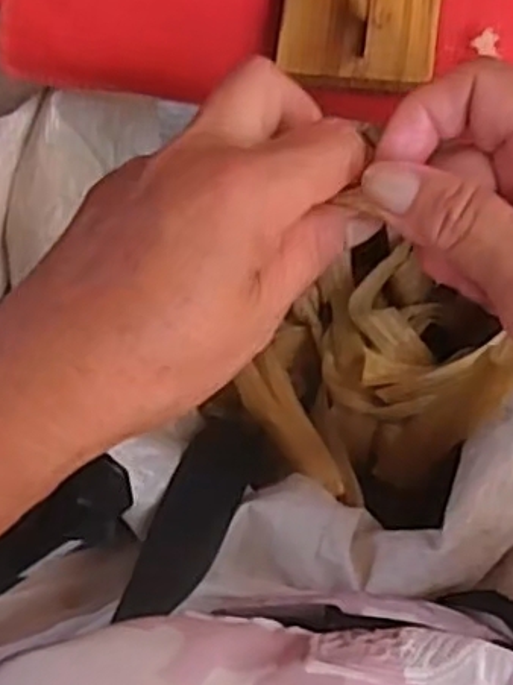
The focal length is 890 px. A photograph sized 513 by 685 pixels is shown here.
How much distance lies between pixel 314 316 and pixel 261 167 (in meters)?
0.27

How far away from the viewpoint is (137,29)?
0.37 metres

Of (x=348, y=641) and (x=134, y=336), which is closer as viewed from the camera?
(x=134, y=336)

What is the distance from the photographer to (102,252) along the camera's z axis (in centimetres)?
25.2

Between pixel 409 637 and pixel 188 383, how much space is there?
111mm

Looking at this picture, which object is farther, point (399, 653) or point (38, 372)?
point (399, 653)

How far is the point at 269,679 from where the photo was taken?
0.26m

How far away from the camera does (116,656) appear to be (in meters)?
0.26

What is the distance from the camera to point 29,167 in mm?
395

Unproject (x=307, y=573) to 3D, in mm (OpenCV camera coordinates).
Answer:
(22, 100, 387)

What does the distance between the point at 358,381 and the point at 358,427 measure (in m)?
0.03

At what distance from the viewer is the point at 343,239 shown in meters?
0.28

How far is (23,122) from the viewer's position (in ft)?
1.31

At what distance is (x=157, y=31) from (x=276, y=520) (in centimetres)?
21.2

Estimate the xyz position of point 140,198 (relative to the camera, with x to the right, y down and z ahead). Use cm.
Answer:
(-3.3, -4.1, 25.5)

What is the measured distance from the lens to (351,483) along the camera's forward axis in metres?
0.45

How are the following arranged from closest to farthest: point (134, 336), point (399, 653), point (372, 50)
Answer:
point (134, 336)
point (399, 653)
point (372, 50)

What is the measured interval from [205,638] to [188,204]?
0.13 metres

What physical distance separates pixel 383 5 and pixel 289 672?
240 mm

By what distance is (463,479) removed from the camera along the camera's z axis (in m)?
0.40

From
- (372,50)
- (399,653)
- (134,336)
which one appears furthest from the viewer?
(372,50)

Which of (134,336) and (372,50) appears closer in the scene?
(134,336)

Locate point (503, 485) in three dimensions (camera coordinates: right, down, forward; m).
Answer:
(0.109, 0.063, 0.393)
